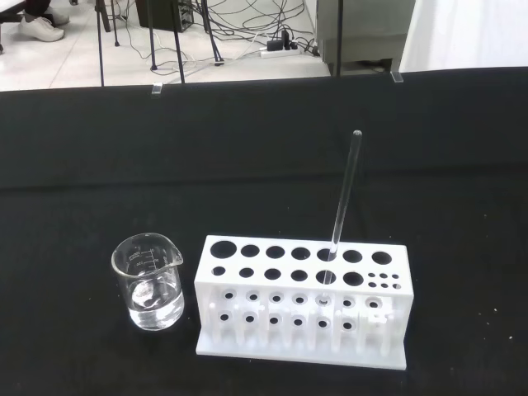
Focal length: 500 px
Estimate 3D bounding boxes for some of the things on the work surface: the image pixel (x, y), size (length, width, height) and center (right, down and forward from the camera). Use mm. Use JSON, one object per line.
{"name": "white test tube rack", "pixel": [272, 299], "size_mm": [225, 99, 89], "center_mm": [43, 115, 564]}
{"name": "glass beaker", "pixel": [145, 265], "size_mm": [70, 68, 96], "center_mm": [-129, 98, 585]}

